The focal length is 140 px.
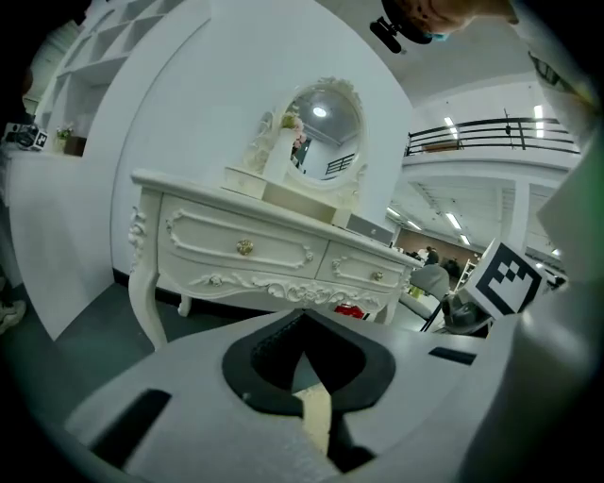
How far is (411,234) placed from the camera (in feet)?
17.18

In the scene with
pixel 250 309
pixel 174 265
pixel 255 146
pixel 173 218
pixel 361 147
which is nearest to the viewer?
pixel 173 218

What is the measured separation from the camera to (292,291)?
0.36 meters

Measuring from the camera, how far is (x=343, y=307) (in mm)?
832

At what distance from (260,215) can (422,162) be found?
345.7 centimetres

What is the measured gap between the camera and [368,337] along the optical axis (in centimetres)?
6.5

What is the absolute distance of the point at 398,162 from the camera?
82.3cm

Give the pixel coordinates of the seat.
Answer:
(432, 281)

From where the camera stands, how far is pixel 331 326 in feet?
0.26

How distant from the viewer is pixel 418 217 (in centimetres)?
426.2

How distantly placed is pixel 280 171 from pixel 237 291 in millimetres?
479

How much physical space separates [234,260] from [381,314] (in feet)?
2.16

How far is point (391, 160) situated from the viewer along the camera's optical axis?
2.609ft

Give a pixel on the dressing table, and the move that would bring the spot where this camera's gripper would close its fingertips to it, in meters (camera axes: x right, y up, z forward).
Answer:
(256, 245), offset (-0.102, 0.039, 0.181)

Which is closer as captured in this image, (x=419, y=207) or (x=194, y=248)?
(x=194, y=248)

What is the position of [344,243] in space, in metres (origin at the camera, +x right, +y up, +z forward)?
(0.116, -0.013, 0.366)

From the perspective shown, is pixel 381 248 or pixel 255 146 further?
pixel 255 146

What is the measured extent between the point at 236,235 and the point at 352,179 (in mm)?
707

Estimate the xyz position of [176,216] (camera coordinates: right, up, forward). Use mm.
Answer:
(-233, 42, 215)
